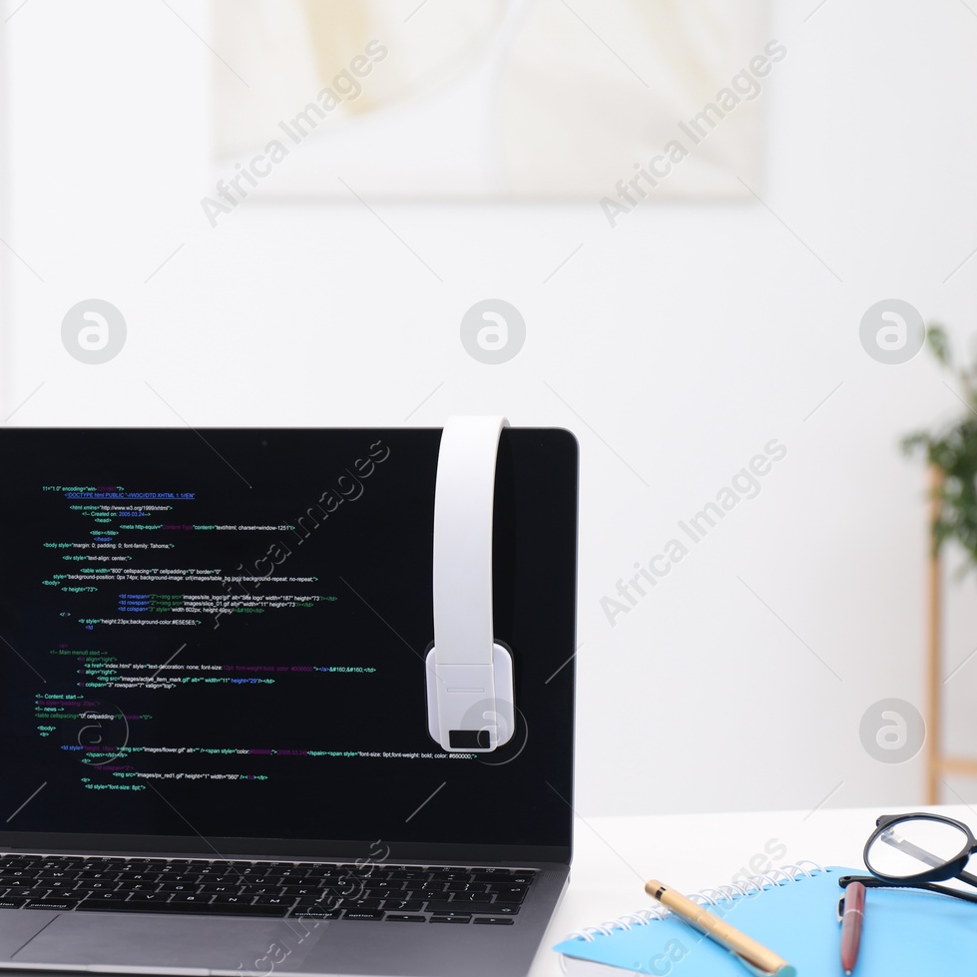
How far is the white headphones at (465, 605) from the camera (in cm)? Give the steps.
Edges: (459, 416), (471, 753)
Real size parallel to the image plane ≈ 20.4 cm
Size in pixels = √((471 − 459)² + (753 − 416)²) = 337 px
Focal length ≈ 1360 px
Depth = focal length × real size ÷ size in pixels = 1360 × 20.4 ÷ 337 = 82.3 cm
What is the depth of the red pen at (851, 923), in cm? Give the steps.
Edges: (855, 881), (847, 975)
Real size parallel to the image plane ≈ 5.3 cm
Size in pixels = √((855 − 847)² + (975 − 881)²) = 94 px
Depth = focal length × real size ÷ size in pixels = 1360 × 5.3 ÷ 94 = 76.7 cm
